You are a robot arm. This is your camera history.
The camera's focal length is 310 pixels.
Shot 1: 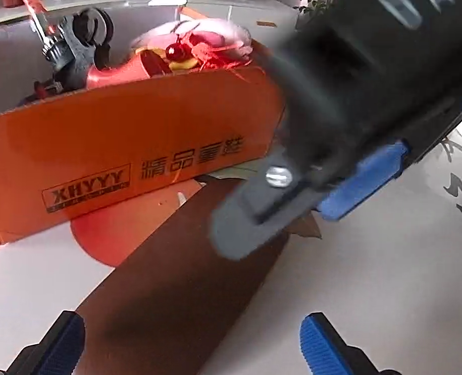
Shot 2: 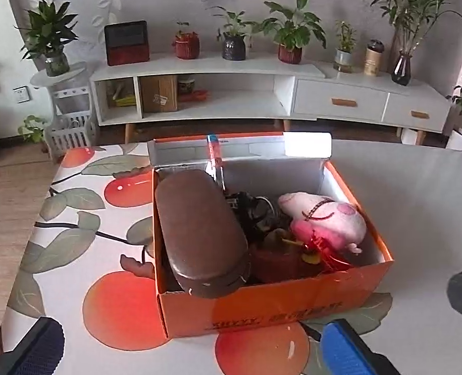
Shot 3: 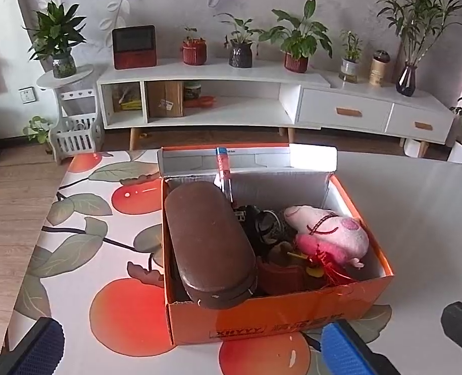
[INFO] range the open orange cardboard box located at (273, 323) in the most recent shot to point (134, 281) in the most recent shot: 176 mm.
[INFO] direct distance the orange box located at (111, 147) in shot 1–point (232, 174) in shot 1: 109 mm.
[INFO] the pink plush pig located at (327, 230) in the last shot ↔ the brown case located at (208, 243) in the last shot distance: 133 mm.
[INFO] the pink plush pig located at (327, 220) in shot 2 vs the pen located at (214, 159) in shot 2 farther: The pen.
